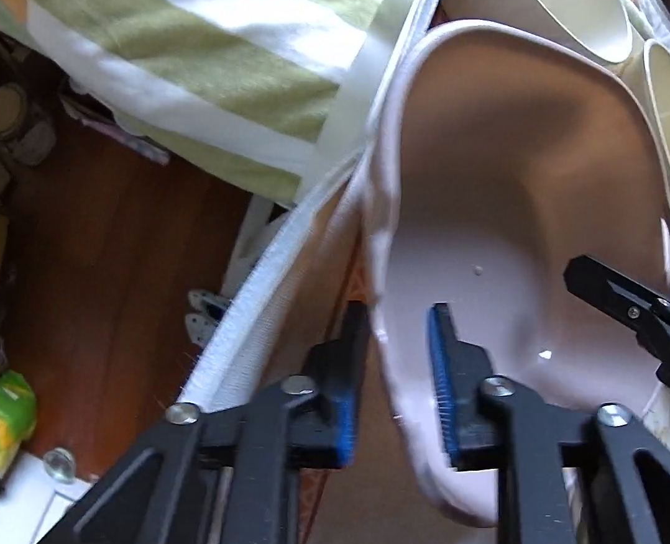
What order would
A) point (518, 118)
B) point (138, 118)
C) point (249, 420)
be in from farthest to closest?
point (138, 118)
point (518, 118)
point (249, 420)

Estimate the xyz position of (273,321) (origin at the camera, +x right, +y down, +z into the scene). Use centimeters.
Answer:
(-1.6, 1.3, 9.5)

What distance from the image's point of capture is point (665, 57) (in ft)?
0.47

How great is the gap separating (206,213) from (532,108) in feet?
2.73

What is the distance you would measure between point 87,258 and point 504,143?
90.6 centimetres

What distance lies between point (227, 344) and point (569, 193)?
0.16 meters

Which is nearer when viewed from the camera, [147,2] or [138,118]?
[147,2]

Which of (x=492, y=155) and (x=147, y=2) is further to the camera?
(x=147, y=2)

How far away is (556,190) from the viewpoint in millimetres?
153

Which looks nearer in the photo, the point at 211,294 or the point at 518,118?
the point at 518,118

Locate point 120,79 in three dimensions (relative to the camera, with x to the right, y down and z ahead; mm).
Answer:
(-232, -184, 314)

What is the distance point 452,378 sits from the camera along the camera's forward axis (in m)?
0.08

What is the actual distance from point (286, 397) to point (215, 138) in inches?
14.98

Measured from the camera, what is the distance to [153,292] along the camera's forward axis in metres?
0.82

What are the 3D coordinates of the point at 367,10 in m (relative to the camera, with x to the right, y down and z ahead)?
(0.024, -0.270, 0.331)

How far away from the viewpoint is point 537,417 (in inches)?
2.56

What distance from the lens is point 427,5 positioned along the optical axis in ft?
0.32

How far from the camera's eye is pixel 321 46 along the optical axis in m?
0.34

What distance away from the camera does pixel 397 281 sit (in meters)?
0.14

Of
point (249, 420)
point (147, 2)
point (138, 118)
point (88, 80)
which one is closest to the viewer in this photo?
point (249, 420)

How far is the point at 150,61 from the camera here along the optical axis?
31.3 cm

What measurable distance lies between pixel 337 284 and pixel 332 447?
0.07m

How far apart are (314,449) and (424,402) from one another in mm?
72
